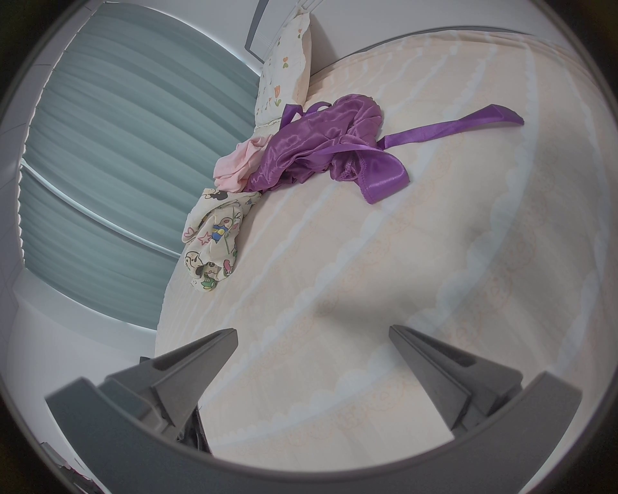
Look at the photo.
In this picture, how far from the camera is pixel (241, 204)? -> 29.4 cm.
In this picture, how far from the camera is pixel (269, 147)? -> 20.8 cm.
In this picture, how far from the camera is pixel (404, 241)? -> 10.6 cm.
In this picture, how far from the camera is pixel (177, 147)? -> 100.3 cm.
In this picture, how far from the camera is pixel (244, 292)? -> 22.0 cm.
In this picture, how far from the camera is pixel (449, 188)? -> 9.4 cm.
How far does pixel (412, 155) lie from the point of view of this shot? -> 12.4 cm.
